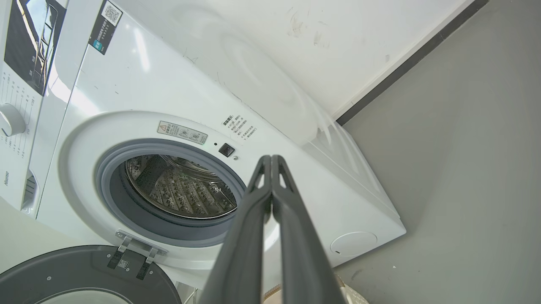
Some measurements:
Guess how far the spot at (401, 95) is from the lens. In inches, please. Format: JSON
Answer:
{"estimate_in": 31.7}
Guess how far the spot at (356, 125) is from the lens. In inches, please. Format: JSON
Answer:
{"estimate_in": 36.6}
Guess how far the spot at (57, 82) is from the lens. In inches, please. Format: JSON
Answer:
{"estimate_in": 11.9}
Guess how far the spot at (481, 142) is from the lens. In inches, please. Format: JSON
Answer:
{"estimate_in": 19.3}
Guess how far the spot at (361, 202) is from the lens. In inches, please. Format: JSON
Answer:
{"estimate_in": 16.9}
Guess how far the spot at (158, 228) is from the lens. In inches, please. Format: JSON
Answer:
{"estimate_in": 21.9}
